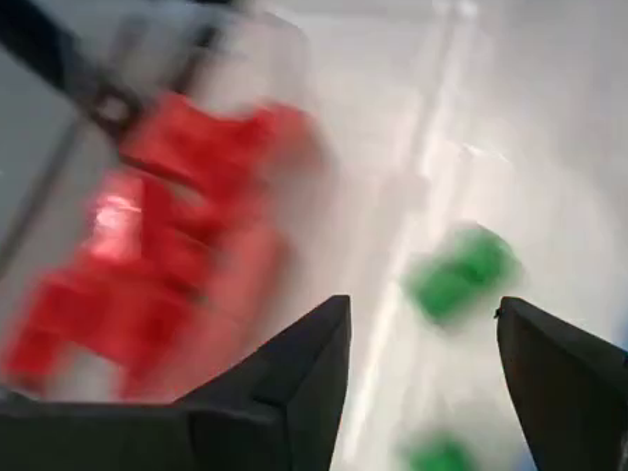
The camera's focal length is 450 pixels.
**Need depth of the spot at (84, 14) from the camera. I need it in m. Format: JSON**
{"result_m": 1.878}

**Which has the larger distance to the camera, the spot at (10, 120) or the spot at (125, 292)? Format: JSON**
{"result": "spot at (10, 120)"}

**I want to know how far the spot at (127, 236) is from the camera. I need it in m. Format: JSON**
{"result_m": 0.304}

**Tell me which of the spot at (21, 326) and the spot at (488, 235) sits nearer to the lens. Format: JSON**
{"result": "spot at (488, 235)"}

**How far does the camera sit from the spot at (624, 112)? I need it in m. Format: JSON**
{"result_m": 0.291}

